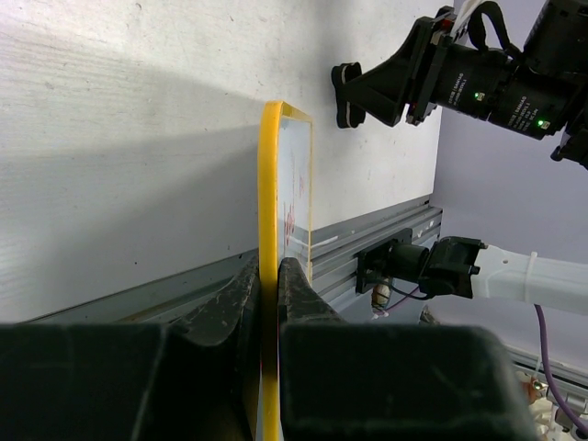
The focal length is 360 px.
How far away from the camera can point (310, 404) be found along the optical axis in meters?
0.029

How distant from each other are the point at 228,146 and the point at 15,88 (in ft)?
0.498

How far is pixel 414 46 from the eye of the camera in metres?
0.324

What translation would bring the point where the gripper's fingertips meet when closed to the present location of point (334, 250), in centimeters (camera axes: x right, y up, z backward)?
(7.0, -1.9, -33.7)

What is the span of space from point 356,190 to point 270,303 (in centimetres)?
40.7

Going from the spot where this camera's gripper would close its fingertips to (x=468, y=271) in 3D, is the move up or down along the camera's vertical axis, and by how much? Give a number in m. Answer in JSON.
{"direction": "down", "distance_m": 0.049}

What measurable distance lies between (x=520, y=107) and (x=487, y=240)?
539mm

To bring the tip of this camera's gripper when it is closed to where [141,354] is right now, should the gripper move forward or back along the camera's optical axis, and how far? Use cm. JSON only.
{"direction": "back", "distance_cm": 11.6}

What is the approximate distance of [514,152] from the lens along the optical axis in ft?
2.330

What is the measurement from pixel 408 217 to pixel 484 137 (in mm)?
246

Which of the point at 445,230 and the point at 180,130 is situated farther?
the point at 445,230

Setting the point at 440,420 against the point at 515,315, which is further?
the point at 515,315

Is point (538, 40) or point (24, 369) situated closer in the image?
point (24, 369)

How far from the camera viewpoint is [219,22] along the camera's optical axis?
0.279 metres

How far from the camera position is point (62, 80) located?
20.4 cm

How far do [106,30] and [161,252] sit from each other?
15.1 centimetres

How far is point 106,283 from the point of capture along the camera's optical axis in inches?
9.60

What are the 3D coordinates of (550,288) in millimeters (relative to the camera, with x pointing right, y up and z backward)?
(331, -81, -448)

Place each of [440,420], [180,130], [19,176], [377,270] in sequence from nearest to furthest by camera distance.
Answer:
[440,420] < [19,176] < [180,130] < [377,270]

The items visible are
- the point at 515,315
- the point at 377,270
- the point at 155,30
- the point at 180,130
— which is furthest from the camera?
the point at 515,315

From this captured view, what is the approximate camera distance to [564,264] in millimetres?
458

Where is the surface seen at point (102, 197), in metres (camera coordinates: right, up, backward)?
(-0.119, 0.017, -0.232)

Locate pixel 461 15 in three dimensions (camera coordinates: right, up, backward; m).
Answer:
(0.151, 0.181, -0.309)

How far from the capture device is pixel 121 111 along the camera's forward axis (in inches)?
9.16

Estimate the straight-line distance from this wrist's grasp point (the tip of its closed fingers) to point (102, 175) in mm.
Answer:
147

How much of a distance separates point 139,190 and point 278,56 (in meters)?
0.186

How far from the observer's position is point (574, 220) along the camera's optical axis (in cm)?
67.5
